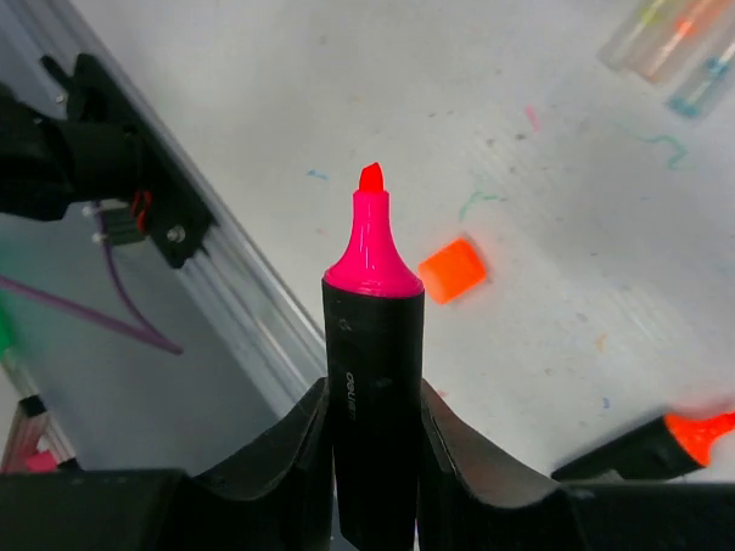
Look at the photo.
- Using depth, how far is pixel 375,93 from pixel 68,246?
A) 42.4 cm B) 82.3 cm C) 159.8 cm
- A
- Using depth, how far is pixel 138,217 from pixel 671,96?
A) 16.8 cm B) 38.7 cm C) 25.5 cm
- B
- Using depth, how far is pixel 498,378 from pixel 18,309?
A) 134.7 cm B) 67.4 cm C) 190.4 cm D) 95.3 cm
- B
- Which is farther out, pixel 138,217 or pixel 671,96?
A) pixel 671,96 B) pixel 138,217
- B
